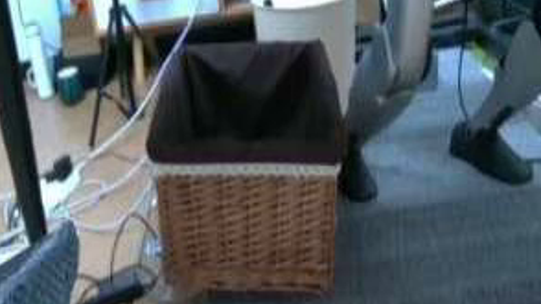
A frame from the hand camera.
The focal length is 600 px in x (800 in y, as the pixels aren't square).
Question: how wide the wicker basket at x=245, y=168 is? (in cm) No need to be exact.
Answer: 29cm

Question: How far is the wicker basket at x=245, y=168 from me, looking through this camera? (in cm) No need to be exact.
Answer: 93cm

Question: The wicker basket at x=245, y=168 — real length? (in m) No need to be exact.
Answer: 0.45m

